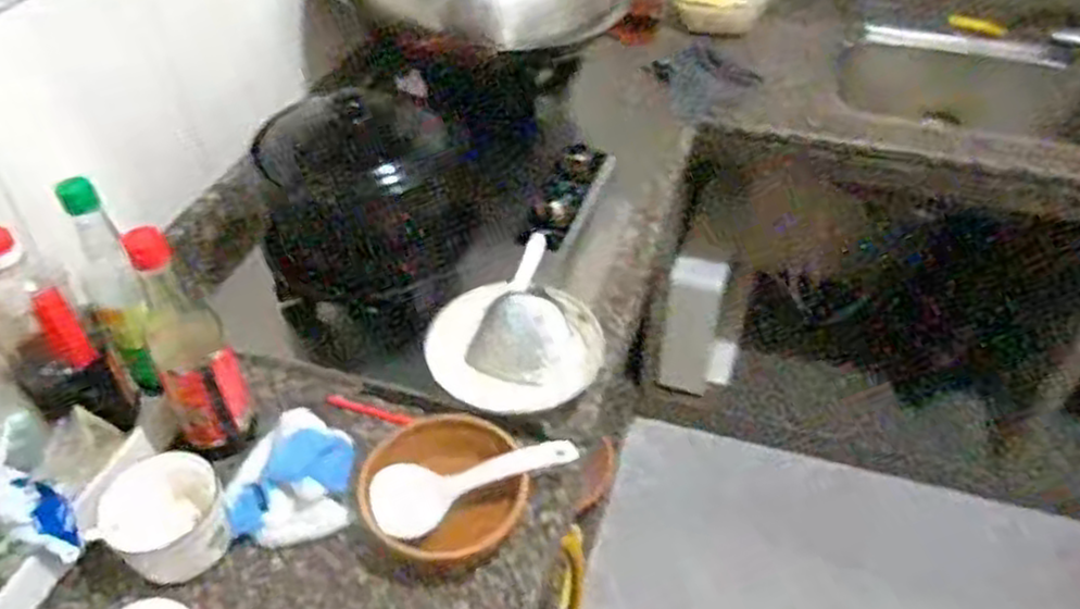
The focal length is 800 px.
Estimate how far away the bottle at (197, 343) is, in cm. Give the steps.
Opposite edges: (144, 226), (231, 454)
Real span: about 21.6 cm
Span in the image = sqrt((231 - 144)^2 + (454 - 226)^2) = 244 px
Depth = focal length * real span / span in the image = 800 * 21.6 / 244 = 70.8 cm
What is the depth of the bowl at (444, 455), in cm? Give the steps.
Opposite edges: (354, 491), (530, 491)
Real span: about 15.8 cm
Span in the image = 530 - 354 = 176 px
Depth = focal length * real span / span in the image = 800 * 15.8 / 176 = 71.8 cm
